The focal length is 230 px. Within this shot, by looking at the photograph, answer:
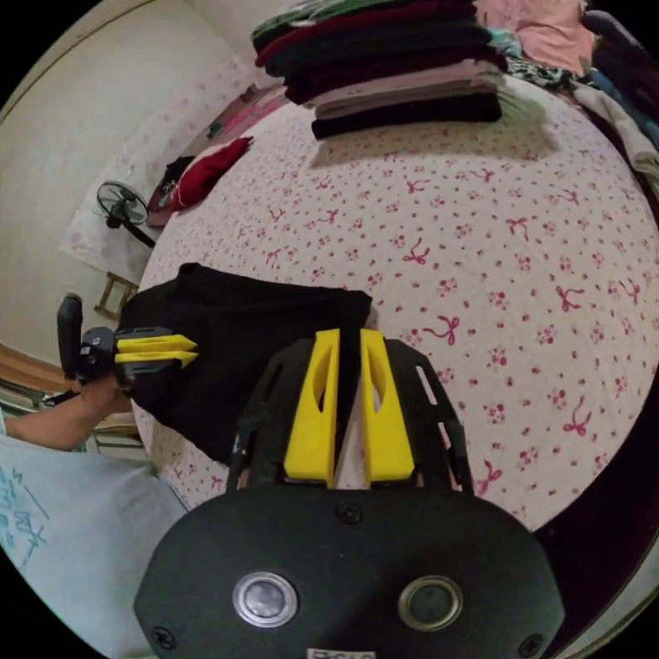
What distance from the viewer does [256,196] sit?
0.46m

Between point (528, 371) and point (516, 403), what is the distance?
0.03 metres

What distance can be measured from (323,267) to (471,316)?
0.19 metres

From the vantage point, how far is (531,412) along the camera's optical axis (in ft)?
0.47

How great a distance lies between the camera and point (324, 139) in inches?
16.81

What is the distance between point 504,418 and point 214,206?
778 mm

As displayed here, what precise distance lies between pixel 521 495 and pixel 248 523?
0.23 metres

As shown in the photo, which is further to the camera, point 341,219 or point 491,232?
point 341,219

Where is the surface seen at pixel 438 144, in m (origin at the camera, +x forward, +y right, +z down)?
(0.276, 0.171, -0.300)

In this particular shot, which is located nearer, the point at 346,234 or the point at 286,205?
the point at 346,234

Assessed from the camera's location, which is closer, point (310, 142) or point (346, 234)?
point (346, 234)

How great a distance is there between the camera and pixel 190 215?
2.213 ft

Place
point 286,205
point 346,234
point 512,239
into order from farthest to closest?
point 286,205
point 346,234
point 512,239

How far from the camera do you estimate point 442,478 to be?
0.05 m

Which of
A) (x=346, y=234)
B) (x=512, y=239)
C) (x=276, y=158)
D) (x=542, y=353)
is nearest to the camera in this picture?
(x=542, y=353)

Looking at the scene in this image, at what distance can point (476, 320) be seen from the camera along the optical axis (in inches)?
7.52

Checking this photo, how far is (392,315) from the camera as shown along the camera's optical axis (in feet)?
0.77

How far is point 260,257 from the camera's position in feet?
1.22

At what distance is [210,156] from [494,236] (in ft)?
2.97

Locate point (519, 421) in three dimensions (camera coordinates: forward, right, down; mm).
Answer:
(146, 163, 79)

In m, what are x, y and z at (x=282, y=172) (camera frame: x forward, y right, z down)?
(0.453, -0.113, -0.357)

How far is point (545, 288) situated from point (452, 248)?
10.9 centimetres

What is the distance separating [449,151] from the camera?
0.862ft
